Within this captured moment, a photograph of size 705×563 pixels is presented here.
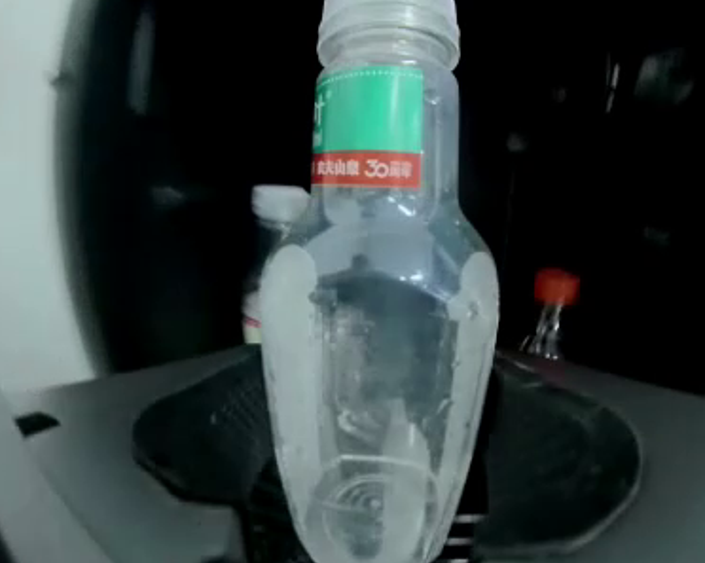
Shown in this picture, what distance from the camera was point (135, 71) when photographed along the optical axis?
0.116 metres

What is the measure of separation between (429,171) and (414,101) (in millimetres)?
17

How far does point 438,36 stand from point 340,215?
5.3 cm

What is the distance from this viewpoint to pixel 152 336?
0.631 ft

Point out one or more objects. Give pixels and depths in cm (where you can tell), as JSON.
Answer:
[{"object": "red-capped bottle", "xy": [552, 296], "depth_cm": 16.3}, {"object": "upright clear bottle", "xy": [379, 364]}]

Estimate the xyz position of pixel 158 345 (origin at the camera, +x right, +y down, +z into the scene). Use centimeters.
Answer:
(-14.3, 5.3, 19.9)

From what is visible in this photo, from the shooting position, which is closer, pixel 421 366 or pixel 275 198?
pixel 421 366

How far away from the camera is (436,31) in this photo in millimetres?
52

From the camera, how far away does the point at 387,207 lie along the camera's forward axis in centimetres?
6.3

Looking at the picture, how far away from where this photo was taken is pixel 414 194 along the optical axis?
63mm

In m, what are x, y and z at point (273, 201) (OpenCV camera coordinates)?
(-0.057, -0.055, 0.197)

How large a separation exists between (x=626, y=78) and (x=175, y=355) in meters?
0.345

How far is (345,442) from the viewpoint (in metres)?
0.073

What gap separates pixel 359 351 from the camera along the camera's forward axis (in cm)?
6.4

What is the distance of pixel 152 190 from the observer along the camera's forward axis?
0.159 meters

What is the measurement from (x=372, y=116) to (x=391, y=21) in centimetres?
2.6

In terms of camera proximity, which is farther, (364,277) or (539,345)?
(539,345)
